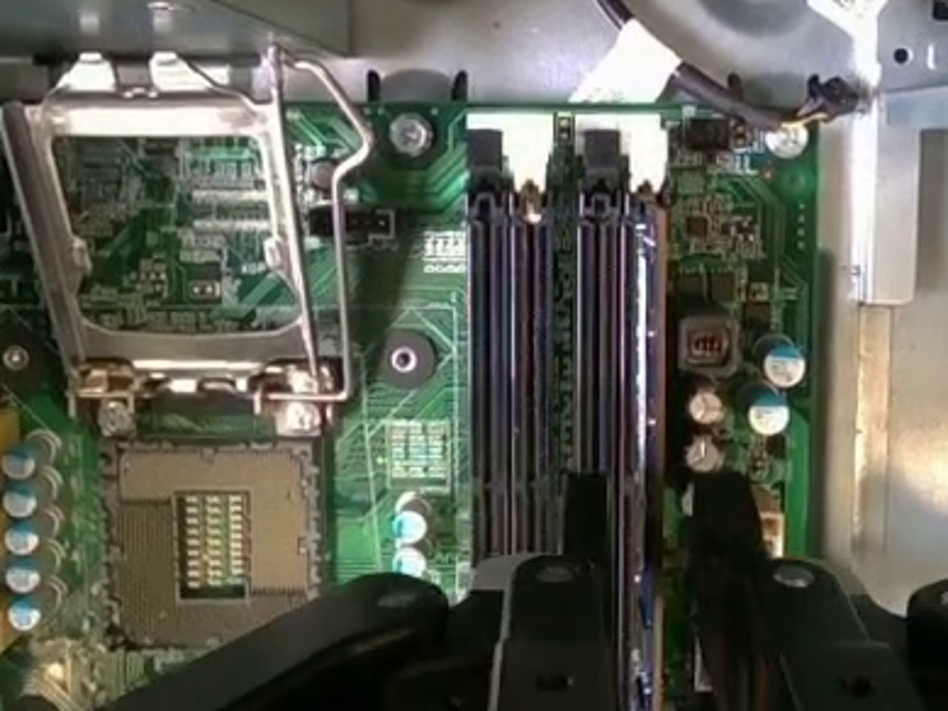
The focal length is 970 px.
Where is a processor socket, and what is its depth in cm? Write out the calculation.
Pixel: (201, 534)
Edge pixels: (113, 545), (315, 545)
Apparent span = 315 - 113 = 202 px
True span ≈ 4.0 cm
Distance from the camera = focal length · true span / apparent span = 970 · 4.0 / 202 = 19.2 cm
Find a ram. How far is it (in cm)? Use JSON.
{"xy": [644, 354], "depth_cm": 17.1}
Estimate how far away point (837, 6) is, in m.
0.161
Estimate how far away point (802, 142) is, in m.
0.185
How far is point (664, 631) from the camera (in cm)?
18.4
